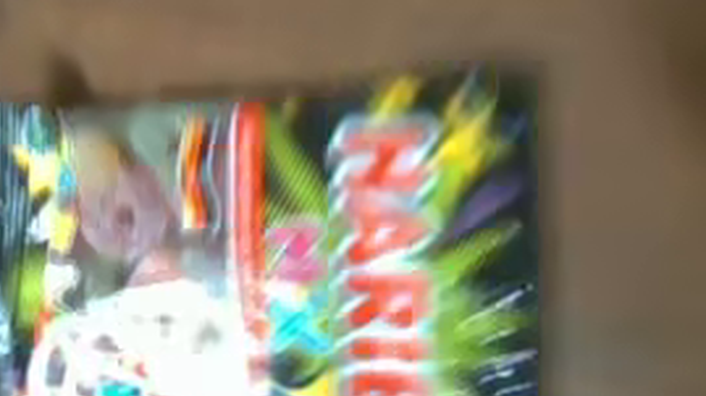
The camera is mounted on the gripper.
Estimate how far from the lens the Haribo packet at 276,316 is.
=> 211 millimetres
How far back from the lens is point 59,64?
=> 242 millimetres
Find the distance between the Haribo packet at 276,316 and point 59,64.
=> 99 millimetres
Give me the depth of point 258,310.
=> 212 millimetres
Roughly how far is point 381,234 from point 258,310 in the actual scene?
=> 36 millimetres
